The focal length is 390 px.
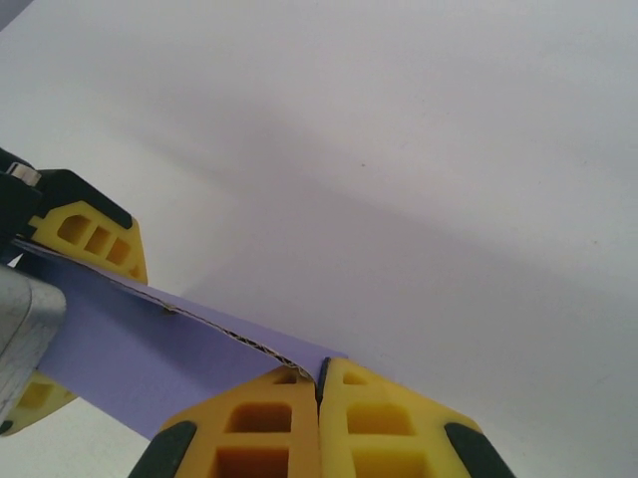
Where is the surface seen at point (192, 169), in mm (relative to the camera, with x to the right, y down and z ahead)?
(-102, -55, 309)

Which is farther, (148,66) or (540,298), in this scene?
(148,66)

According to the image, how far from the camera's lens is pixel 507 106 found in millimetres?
260

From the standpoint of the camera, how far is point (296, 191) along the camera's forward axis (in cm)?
27.4

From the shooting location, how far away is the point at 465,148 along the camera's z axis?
0.254 meters

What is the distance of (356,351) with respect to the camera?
0.709 ft

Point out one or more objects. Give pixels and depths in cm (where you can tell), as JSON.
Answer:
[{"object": "purple sheet", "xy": [151, 350]}, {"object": "white table", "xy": [399, 148], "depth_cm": 26.7}]

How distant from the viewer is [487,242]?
0.733 feet

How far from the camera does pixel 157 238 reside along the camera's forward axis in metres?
0.288

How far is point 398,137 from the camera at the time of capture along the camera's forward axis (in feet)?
0.889

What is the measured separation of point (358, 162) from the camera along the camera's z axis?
271mm

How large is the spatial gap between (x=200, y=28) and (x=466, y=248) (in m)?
0.345

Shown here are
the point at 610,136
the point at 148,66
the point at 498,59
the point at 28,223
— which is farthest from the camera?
the point at 148,66

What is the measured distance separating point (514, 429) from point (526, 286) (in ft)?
0.237

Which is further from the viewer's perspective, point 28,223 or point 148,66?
point 148,66

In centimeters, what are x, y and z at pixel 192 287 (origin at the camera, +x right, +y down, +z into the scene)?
(-8.6, 3.3, 26.2)

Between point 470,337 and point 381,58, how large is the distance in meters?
0.224

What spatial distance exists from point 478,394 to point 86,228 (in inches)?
7.55
